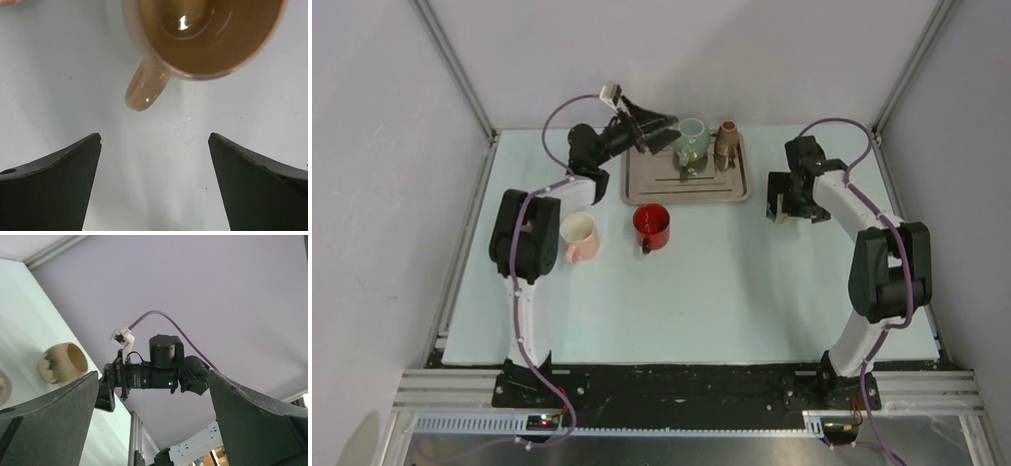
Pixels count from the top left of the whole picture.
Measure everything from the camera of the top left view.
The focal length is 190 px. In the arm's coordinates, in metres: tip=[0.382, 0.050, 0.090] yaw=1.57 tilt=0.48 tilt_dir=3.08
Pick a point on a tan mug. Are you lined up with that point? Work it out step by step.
Tan mug: at (202, 33)
Going straight down, the gripper lands at: (153, 105)
Error right in the image ~ 0.047 m
Error up in the image ~ 0.076 m
Image right, in the arm's axes = (cos(yaw), sin(yaw)) = (cos(1.57), sin(1.57)) = (0.001, 1.000)
Image up, in the arm's axes = (-sin(yaw), cos(yaw)) = (-1.000, 0.001)
Move = error right * image right + error up * image up = 0.047 * (0.001, 1.000) + 0.076 * (-1.000, 0.001) = (-0.076, 0.047) m
Target = tip + move = (0.382, 0.050) + (-0.076, 0.047) = (0.306, 0.097) m
Distance to move = sqrt((-0.076)**2 + 0.047**2) = 0.089 m
Lined up (within 0.02 m)? 0.089 >= 0.02, so no
